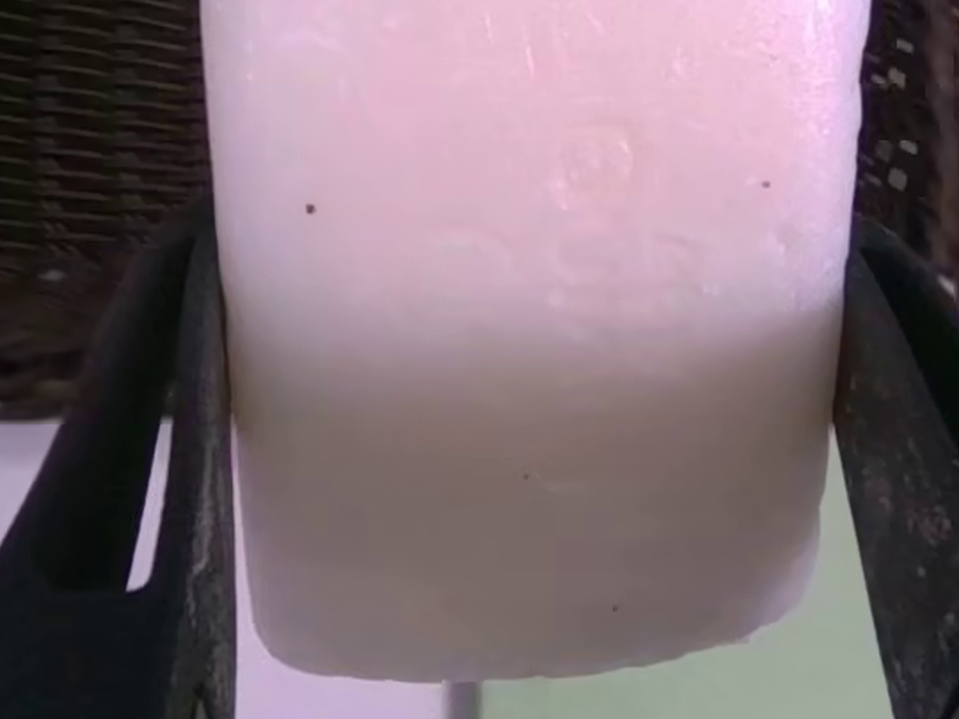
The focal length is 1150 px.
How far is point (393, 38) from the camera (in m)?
0.108
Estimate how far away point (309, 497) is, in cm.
12.0
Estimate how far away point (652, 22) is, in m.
0.108
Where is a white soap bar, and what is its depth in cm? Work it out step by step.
Location: (540, 13)
Edges: (221, 259), (846, 249)
Size in the image = √((846 - 221)² + (259 - 249)²) = 625 px
Physical size ≈ 6.3 cm
Distance = focal length · physical size / size in the image = 1150 · 6.3 / 625 = 11.6 cm
